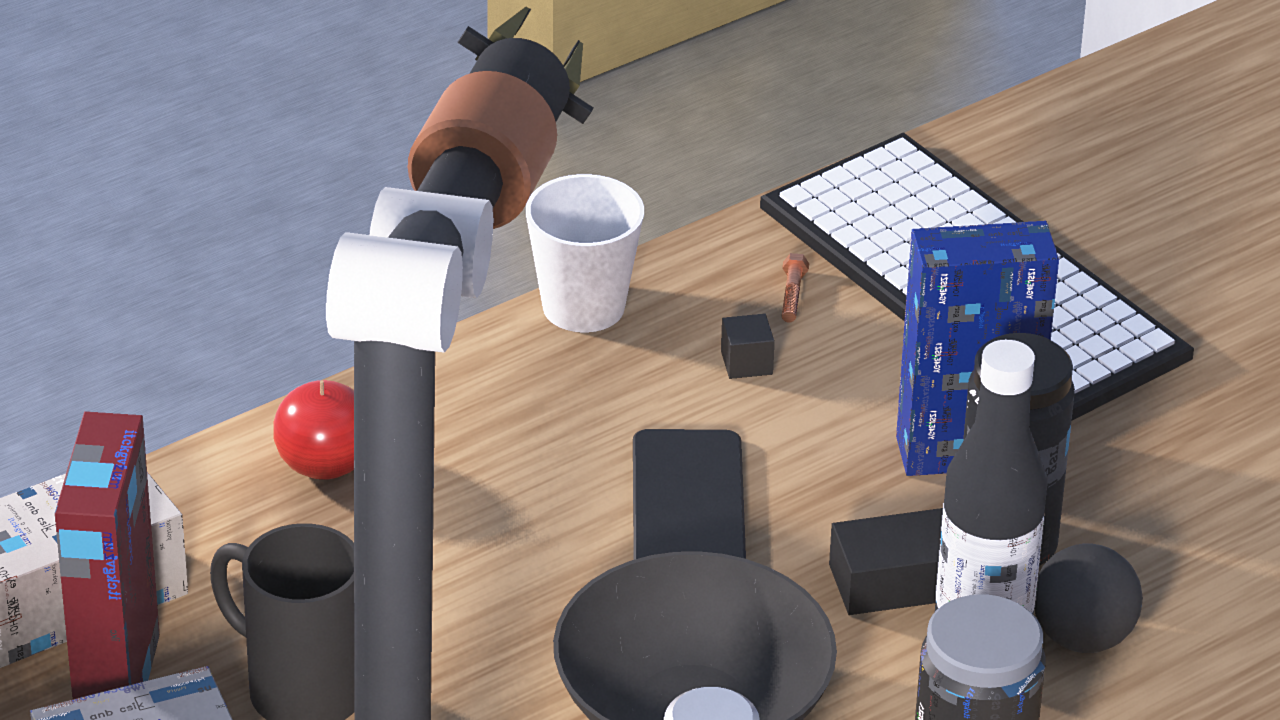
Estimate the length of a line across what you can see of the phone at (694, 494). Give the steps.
Physical span ≈ 7.0 cm
Edge pixels: (633, 494), (743, 494)
Span in the image = 743 - 633 = 110 px
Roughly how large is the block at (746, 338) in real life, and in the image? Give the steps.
Physical span ≈ 4.0 cm
Edge pixels: (744, 315), (750, 376)
Span in the image = sqrt((750 - 744)^2 + (376 - 315)^2) = 61 px
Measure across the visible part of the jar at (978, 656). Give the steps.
Physical span ≈ 7.1 cm
Edge pixels: (920, 656), (1044, 656)
Span in the image = 1044 - 920 = 124 px
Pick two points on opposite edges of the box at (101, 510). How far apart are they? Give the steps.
Physical span ≈ 16.4 cm
Edge pixels: (94, 412), (115, 688)
Span in the image = sqrt((115 - 94)^2 + (688 - 412)^2) = 277 px
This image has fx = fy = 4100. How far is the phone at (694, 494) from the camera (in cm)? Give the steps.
Distance from the camera = focal length * physical span / span in the image = 4100 * 7.0 / 110 = 260.9 cm
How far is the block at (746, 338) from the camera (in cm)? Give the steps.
Distance from the camera = focal length * physical span / span in the image = 4100 * 4.0 / 61 = 268.9 cm
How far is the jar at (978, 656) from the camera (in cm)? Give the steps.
Distance from the camera = focal length * physical span / span in the image = 4100 * 7.1 / 124 = 234.8 cm
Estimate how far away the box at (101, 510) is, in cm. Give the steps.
Distance from the camera = focal length * physical span / span in the image = 4100 * 16.4 / 277 = 242.7 cm
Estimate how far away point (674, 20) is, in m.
4.348
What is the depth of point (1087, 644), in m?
2.485
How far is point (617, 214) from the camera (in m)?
2.753
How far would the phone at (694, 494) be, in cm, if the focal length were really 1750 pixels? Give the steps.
Distance from the camera = focal length * physical span / span in the image = 1750 * 7.0 / 110 = 111.4 cm
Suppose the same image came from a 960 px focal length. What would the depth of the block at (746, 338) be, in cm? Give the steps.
Distance from the camera = focal length * physical span / span in the image = 960 * 4.0 / 61 = 63.0 cm
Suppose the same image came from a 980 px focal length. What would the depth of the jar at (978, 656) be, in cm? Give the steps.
Distance from the camera = focal length * physical span / span in the image = 980 * 7.1 / 124 = 56.1 cm
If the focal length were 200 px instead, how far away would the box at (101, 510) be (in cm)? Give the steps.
Distance from the camera = focal length * physical span / span in the image = 200 * 16.4 / 277 = 11.8 cm
